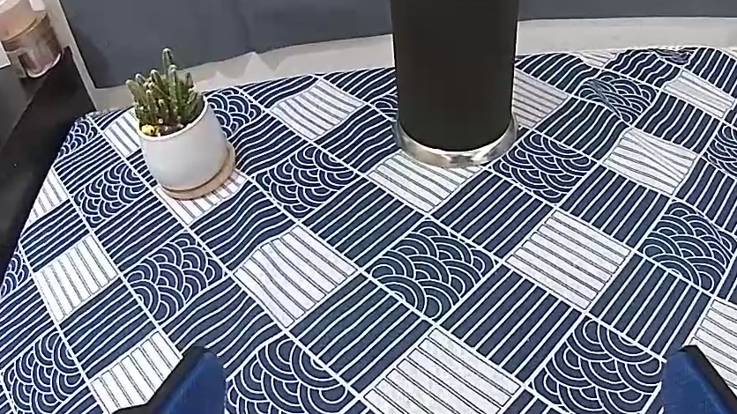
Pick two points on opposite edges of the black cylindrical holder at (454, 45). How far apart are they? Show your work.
Real size ≈ 10.0 cm
Edges: (395, 66), (514, 58)
Apparent size = √((514 - 395)² + (66 - 58)²) = 119 px
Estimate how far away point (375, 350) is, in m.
0.358
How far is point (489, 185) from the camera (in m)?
0.465
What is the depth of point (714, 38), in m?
0.696
